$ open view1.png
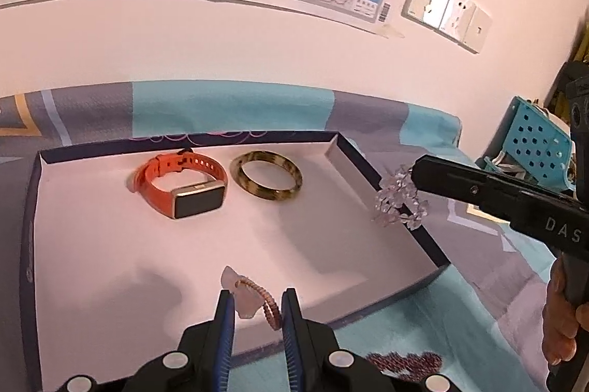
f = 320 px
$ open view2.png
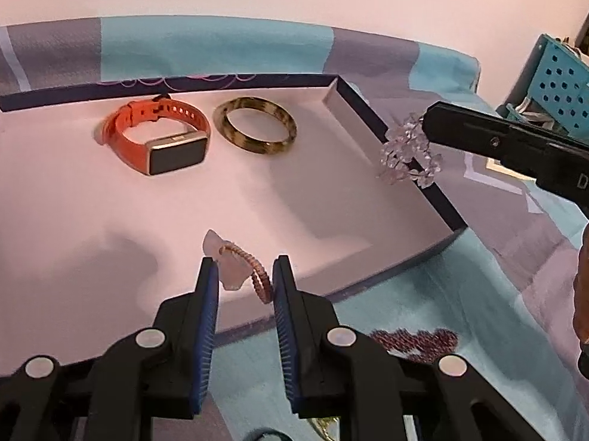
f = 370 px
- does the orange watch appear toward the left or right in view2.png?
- Left.
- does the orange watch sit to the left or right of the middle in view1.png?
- Left.
